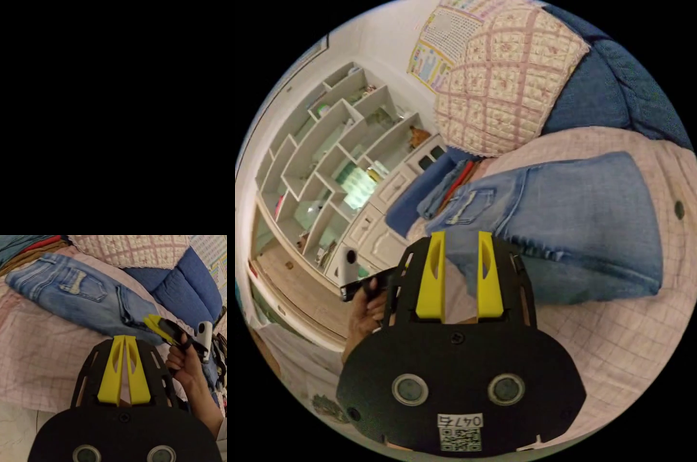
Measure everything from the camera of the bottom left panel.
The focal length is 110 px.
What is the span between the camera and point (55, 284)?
231 millimetres

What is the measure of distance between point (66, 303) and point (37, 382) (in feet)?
0.573

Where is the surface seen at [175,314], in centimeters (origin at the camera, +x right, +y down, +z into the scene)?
(51.1, -27.5, 74.6)

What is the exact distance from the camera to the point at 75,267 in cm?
31.0

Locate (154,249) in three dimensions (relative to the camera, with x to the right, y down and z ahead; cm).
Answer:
(21.7, -55.7, 40.1)

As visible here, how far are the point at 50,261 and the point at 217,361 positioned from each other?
1.233 meters

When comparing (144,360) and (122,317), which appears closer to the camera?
(144,360)

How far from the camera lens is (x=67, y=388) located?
176 millimetres

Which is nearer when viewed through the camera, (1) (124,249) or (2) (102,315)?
(2) (102,315)

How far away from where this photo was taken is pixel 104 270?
0.412m

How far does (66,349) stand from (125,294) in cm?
35.8

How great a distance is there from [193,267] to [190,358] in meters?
0.835

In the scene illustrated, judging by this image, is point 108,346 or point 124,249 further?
point 124,249

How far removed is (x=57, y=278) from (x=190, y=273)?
879 mm

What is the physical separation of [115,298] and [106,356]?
336 mm

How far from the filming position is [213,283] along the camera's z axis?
57.1 cm

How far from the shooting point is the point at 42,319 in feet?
0.624

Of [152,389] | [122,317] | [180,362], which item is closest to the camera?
[152,389]

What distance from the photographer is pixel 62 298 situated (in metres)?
0.214

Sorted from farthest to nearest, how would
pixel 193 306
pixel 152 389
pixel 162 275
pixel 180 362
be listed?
pixel 193 306, pixel 162 275, pixel 180 362, pixel 152 389

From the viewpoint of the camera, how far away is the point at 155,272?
51.6 centimetres

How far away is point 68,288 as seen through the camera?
9.78 inches

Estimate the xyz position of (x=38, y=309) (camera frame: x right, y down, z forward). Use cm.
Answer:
(-16.7, -7.9, 19.1)
